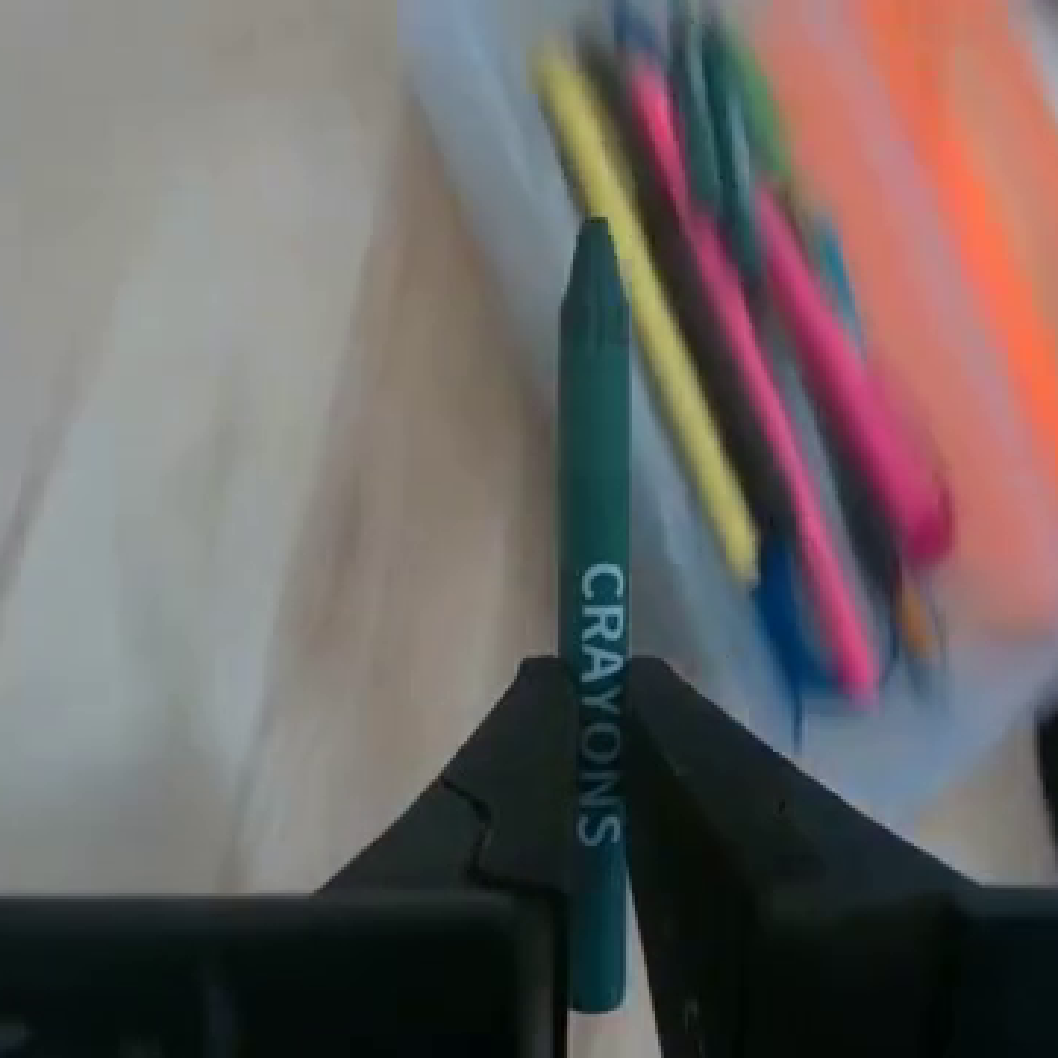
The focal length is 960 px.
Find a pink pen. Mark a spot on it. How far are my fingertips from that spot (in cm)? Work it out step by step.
Where the fingertips would meet: at (586, 700), depth ≈ 10.9 cm
Pink pen: at (906, 483), depth ≈ 23.0 cm
Forward = object depth - fingertip depth = 23.0 - 10.9 = 12.1 cm
Right of the fingertips ≈ 8.9 cm
Down from the fingertips ≈ -3.1 cm
Distance = sqrt(forward^2 + right^2 + down^2) = sqrt(12.1^2 + 8.9^2 + (-3.1)^2) = 15.3 cm
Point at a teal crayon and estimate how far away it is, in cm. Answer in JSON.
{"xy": [592, 357], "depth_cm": 9.6}
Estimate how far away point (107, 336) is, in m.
0.17
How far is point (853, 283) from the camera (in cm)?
27.4
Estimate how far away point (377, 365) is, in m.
0.20
